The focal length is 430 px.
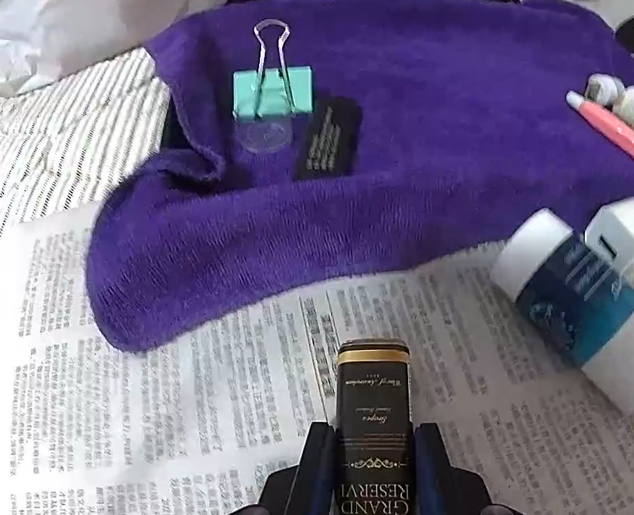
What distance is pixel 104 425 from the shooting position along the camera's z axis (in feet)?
0.418

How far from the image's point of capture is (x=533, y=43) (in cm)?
28.4

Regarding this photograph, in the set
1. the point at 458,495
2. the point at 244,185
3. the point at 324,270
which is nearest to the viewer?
the point at 458,495

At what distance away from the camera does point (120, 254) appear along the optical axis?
13.3 centimetres

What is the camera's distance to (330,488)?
9.6cm

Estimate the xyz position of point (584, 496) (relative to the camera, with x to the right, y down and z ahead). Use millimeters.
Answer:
(86, 76, 102)

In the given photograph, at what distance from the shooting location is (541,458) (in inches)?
4.48

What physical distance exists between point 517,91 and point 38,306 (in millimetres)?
294

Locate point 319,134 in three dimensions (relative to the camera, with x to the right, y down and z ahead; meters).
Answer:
(0.000, -0.057, 0.191)

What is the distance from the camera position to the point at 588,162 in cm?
20.1

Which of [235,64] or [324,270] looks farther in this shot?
[235,64]

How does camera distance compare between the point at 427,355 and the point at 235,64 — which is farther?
the point at 235,64

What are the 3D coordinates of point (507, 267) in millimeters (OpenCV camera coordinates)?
(67, 2, 140)

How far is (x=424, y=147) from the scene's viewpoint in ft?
0.661

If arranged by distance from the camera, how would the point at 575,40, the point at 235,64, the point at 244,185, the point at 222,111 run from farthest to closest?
the point at 575,40, the point at 235,64, the point at 222,111, the point at 244,185

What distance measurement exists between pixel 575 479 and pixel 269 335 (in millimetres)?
118

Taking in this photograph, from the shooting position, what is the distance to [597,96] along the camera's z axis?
0.774ft

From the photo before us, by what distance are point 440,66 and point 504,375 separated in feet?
0.693

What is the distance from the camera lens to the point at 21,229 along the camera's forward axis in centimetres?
18.5

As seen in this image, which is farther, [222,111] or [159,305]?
[222,111]

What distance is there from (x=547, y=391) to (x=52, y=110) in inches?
14.03

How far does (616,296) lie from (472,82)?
0.596 ft

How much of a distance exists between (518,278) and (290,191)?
0.083 m
